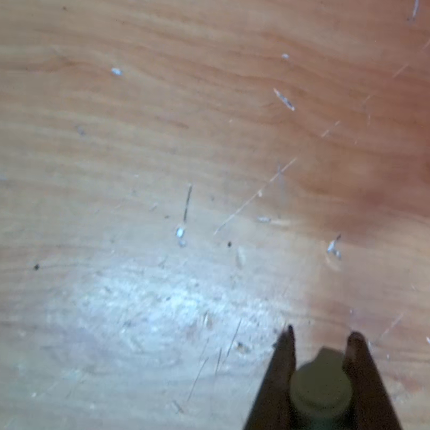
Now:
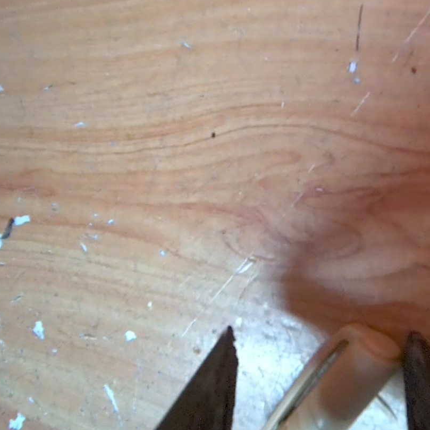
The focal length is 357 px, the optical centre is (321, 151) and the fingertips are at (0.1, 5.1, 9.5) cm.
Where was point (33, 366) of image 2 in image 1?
out of view
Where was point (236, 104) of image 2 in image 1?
[63, 244]
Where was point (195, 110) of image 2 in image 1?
[14, 242]
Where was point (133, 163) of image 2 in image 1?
out of view
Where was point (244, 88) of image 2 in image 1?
[72, 231]
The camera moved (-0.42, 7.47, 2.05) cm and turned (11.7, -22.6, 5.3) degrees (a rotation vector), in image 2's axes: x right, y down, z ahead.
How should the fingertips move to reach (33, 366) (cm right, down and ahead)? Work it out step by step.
Same point in image 1: out of view, so can't triangulate
Depth by eye ≈ 15.2 cm
Right of the camera ≈ -12.3 cm
Down from the camera ≈ 8.6 cm
Offset = (right, down, depth) - fingertips = (-12.3, 8.6, 15.2) - (0.1, 5.1, 9.5) = (-12.4, 3.5, 5.7) cm
Between the fingers? no
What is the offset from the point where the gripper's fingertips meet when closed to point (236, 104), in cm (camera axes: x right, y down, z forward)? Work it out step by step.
Same point in image 1: (63, 244)
Lens distortion: small
Corrected for the turn = (63, 244) rotated by (-11.7, 22.6, -5.3) degrees = (237, 320)
Disparity in y = 320 - 104 = 216 px
Pixels from centre = 320 - 151 = 169 px
Depth = (focal length · move down - pixels from centre · move ahead) / disparity = (357 · 7.47 - 169 · 2.05) / 216 = (2666.79 - 346.45) / 216 = 2320.34 / 216 = 10.7 cm
Right of the camera = (x - centre x) · depth / focal length = (236 - 321) · 10.7 / 357 = -2.5 cm
Down from the camera = (y - centre y) · depth / focal length = (104 - 151) · 10.7 / 357 = -1.4 cm
Offset = (right, down, depth) - fingertips = (-2.5, -1.4, 10.7) - (0.1, 5.1, 9.5) = (-2.6, -6.5, 1.2) cm
Between the fingers? no
